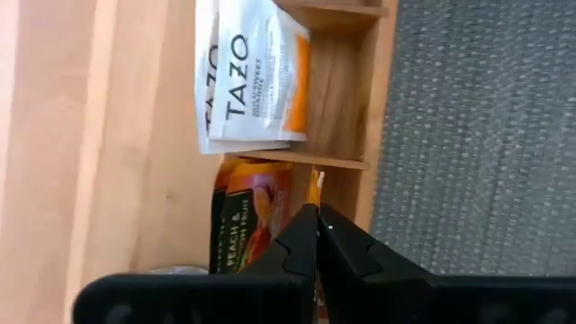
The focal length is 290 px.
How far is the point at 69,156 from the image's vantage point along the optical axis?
0.640 ft

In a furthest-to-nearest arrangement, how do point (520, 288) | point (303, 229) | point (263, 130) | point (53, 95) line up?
point (53, 95), point (263, 130), point (303, 229), point (520, 288)

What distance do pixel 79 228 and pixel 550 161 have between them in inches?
13.09

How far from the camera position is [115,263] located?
20.2 centimetres

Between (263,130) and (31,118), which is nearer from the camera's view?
(263,130)

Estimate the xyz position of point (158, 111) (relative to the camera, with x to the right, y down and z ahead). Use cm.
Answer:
(-8.9, -3.6, 19.5)

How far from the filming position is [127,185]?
0.650 ft

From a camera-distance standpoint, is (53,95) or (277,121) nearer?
(277,121)

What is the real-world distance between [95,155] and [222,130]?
12.9 centimetres

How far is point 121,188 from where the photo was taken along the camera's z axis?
19.8cm

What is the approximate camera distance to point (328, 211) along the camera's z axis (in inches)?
3.68

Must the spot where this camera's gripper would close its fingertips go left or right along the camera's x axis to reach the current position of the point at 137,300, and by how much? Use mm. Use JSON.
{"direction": "left", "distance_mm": 29}

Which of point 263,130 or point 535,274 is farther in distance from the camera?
point 535,274

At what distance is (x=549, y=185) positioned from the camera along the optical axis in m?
0.205

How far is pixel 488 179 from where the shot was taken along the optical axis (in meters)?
0.204

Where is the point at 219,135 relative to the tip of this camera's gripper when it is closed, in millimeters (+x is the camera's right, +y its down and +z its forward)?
(-39, -31, 9)

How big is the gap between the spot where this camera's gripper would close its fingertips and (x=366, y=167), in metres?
0.055

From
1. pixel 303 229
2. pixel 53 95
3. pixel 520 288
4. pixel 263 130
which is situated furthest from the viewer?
pixel 53 95

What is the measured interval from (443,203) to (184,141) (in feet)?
0.606

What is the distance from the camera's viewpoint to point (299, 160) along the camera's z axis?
0.498 ft

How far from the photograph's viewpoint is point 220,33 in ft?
0.368

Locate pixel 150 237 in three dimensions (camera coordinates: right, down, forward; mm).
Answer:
(-97, 50, 202)

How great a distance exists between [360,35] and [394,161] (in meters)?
0.086

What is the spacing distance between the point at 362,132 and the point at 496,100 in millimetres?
113

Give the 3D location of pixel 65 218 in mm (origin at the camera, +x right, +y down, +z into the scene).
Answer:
(-155, 37, 198)

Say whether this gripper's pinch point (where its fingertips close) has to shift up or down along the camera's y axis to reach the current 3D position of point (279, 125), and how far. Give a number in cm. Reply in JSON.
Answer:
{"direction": "up", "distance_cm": 3.9}
